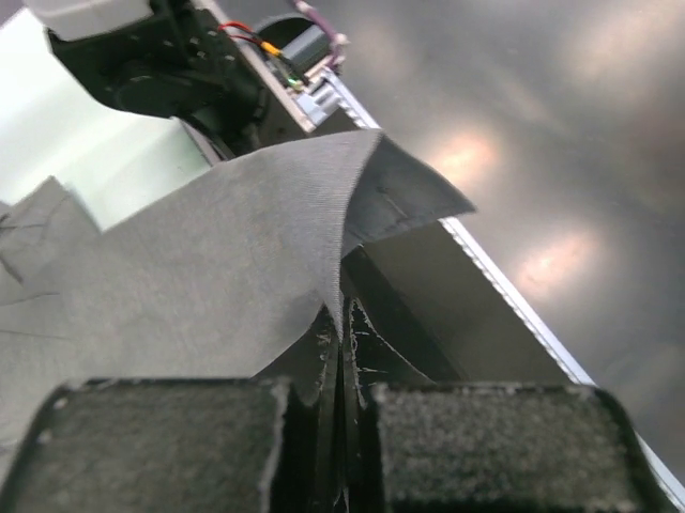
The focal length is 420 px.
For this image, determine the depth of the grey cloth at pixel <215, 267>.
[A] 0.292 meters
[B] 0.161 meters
A
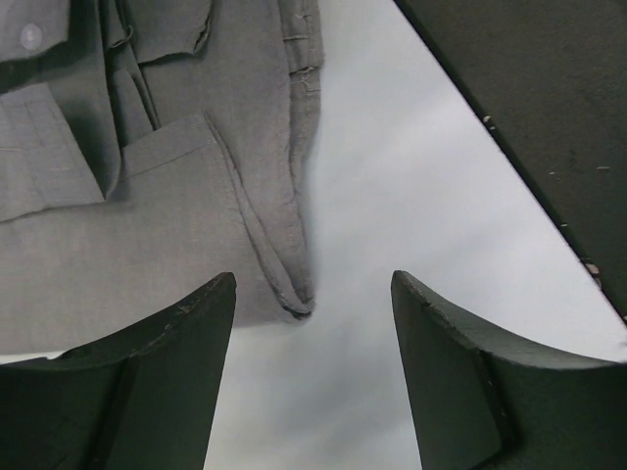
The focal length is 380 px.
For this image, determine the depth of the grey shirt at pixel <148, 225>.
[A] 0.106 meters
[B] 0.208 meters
B
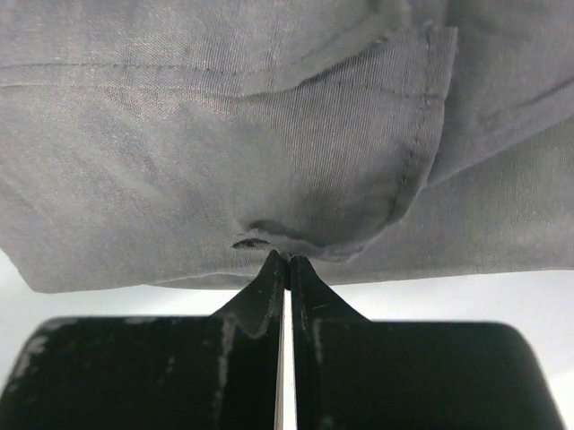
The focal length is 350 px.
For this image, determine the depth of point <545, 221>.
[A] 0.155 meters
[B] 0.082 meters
A
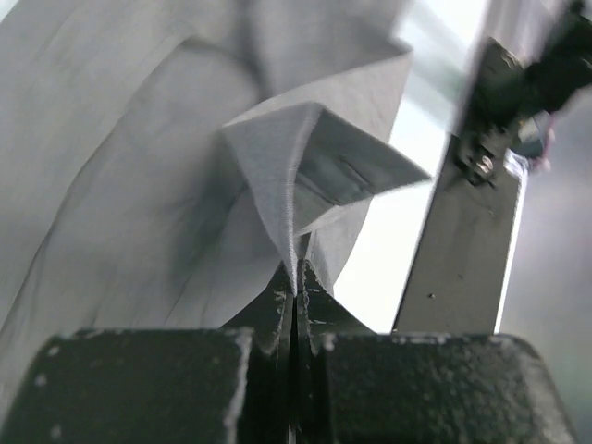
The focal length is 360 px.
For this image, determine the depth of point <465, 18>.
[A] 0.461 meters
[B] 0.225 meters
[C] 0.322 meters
A
